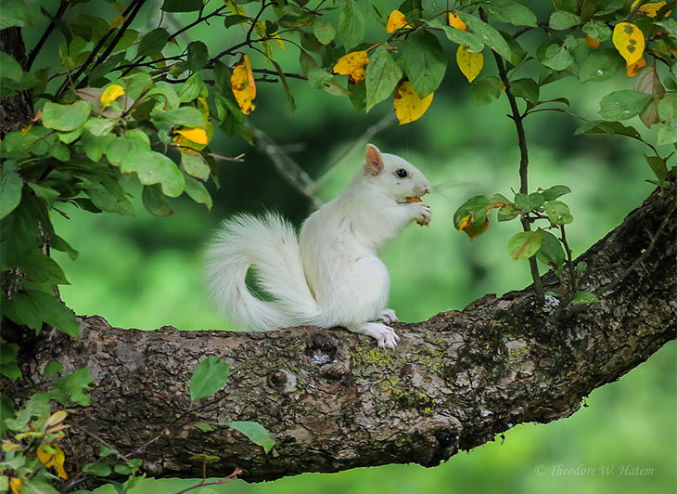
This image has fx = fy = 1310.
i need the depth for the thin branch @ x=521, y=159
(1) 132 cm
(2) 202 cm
1
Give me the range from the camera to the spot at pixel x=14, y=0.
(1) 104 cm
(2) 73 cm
1
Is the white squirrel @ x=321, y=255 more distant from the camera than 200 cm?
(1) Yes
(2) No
2
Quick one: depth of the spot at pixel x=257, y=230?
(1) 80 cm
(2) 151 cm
2
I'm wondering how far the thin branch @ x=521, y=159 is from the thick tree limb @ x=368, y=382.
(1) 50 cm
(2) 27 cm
2
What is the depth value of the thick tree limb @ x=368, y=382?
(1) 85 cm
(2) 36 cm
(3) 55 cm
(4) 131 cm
4
